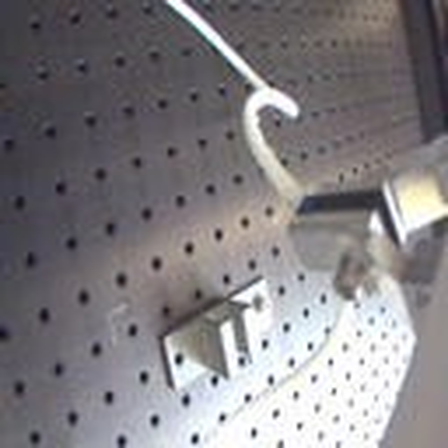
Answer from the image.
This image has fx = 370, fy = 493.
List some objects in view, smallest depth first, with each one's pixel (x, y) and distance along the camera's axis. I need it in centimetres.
- metal bracket: [229, 337], 22.5 cm
- white cable: [236, 61], 25.7 cm

